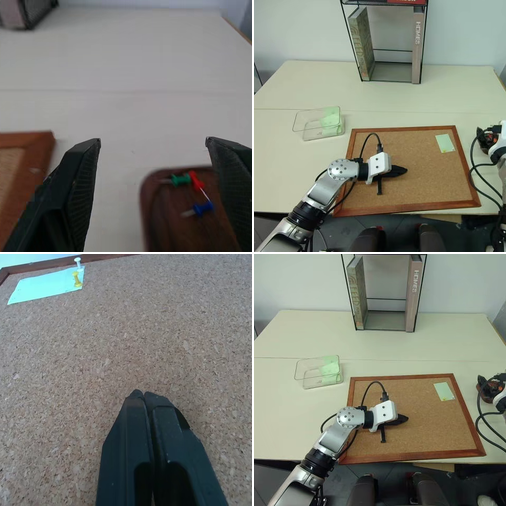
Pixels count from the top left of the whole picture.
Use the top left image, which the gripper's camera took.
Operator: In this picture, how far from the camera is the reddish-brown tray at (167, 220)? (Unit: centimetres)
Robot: 14.3 cm
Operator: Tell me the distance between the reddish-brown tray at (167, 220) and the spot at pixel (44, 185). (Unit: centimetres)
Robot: 10.6 cm
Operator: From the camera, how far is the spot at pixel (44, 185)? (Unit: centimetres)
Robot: 6.5 cm
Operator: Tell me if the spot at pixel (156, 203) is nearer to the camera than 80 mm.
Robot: nope
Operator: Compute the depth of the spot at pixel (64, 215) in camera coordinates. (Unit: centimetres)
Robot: 5.9 cm
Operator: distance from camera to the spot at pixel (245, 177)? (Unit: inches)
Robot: 2.7 in
